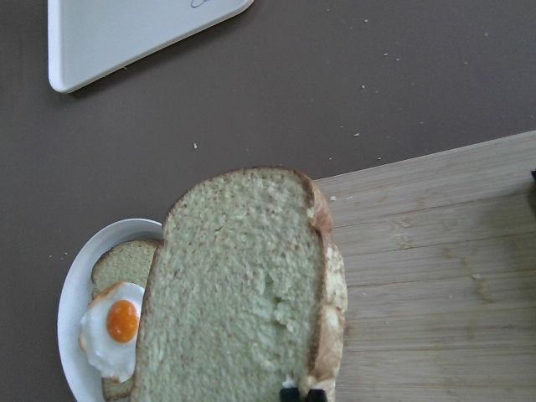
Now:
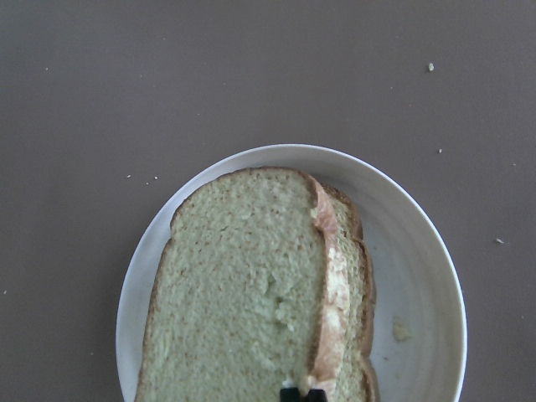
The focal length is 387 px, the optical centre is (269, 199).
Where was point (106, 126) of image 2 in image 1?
[27, 222]
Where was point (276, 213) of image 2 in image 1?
moved
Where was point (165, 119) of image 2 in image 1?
[61, 209]
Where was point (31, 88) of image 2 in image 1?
out of view
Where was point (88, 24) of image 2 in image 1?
out of view
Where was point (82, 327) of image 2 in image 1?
[46, 360]
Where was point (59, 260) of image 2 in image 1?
[22, 322]
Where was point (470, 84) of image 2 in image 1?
[215, 151]
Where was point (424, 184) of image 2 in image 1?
hidden
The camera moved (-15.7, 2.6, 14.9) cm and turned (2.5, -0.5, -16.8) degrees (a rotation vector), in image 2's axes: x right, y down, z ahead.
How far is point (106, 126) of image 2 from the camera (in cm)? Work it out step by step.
Same point in image 1: (27, 222)
Lens distortion: small
With the camera's turn undone = (27, 222) rotated by (-2.5, 0.5, 16.8) degrees = (33, 168)
Disparity in x = 33 - 106 = -73 px
Pixels from centre = 33 - 269 = -236 px
Depth = (focal length * move right - pixels from centre * move ahead) / disparity = (387 * (-15.7) - (-236) * 14.9) / (-73) = (-6075.9 - (-3516.4)) / (-73) = -2559.5 / (-73) = 35.1 cm
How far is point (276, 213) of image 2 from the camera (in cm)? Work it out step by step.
Same point in image 1: it moved, so can't triangulate
Depth by eye ≈ 18.5 cm
